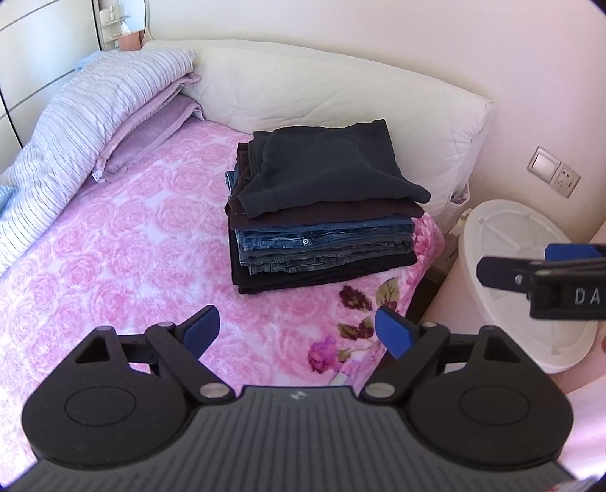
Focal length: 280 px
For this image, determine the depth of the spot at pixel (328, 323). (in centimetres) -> Approx. 54 cm
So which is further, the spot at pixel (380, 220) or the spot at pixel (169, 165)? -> The spot at pixel (169, 165)
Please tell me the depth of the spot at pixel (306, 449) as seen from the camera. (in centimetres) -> Approx. 4 cm
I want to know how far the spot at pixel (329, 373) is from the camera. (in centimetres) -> Approx. 48 cm
